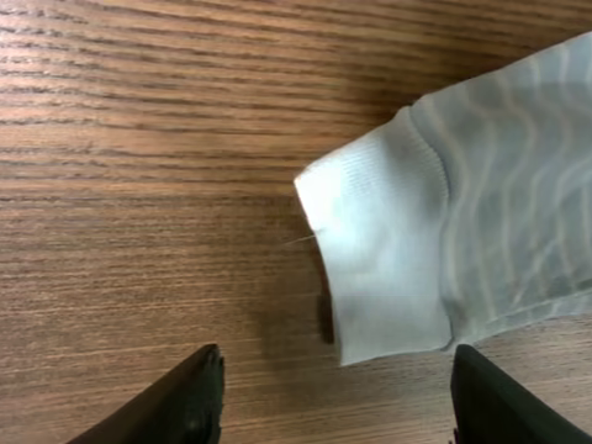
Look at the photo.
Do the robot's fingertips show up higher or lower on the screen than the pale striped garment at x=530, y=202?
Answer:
Lower.
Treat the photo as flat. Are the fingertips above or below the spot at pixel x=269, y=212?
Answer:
Below.
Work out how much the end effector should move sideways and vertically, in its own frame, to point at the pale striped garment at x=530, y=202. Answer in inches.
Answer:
Right: 2.3 in, up: 0.9 in.
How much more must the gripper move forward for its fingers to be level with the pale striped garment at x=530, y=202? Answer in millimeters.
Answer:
42 mm.
